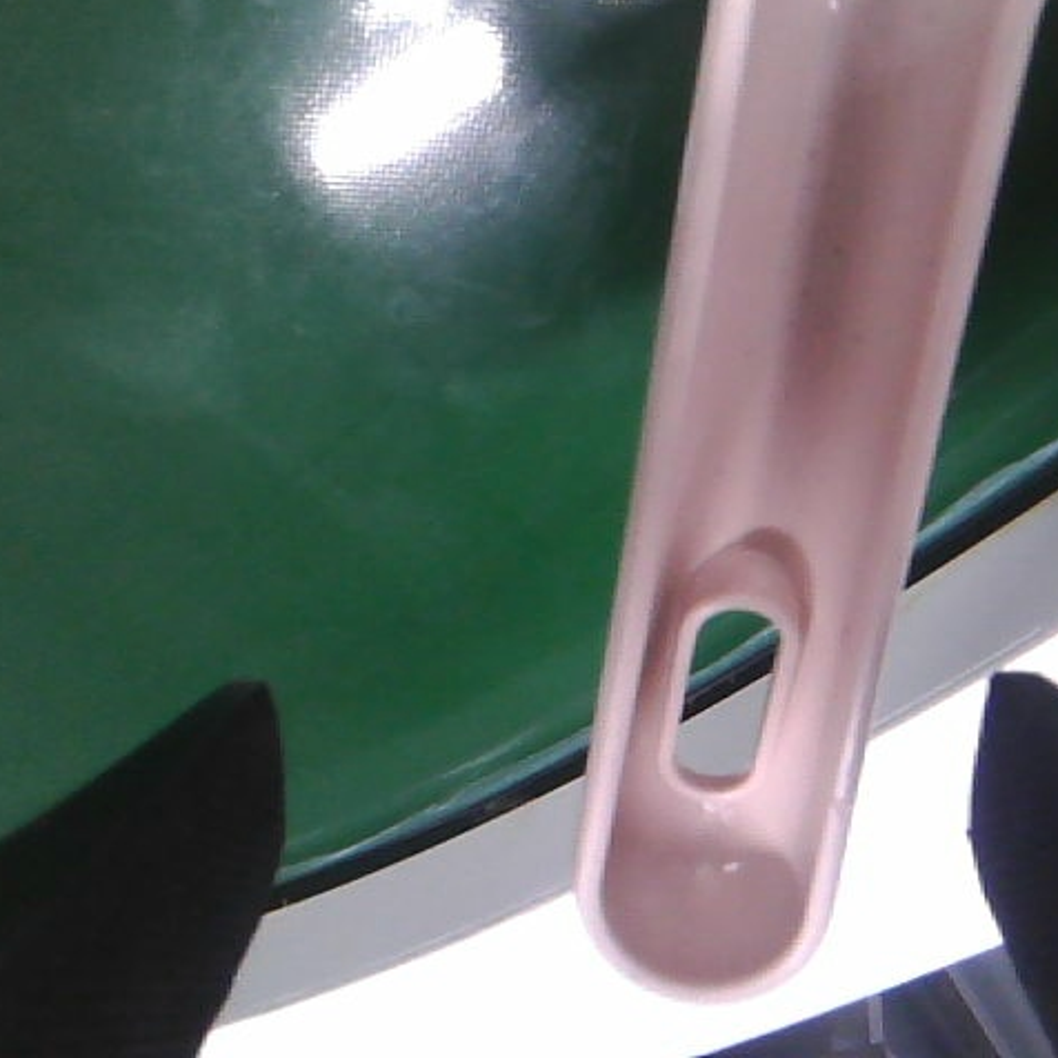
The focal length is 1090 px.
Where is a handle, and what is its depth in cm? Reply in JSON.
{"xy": [850, 125], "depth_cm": 10.4}
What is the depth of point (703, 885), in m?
0.14
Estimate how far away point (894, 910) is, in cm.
21.2
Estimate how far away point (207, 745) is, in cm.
9.7
